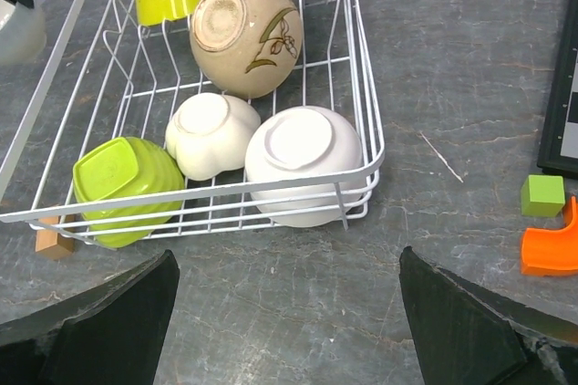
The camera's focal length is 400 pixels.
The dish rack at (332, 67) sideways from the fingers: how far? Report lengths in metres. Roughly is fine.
0.05 metres right.
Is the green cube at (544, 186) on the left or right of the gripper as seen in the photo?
Right.
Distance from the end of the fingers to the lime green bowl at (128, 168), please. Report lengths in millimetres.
254 millimetres.
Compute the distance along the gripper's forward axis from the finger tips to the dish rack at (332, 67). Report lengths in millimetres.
337 millimetres.
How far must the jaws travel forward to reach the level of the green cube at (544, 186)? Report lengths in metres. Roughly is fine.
0.13 metres.
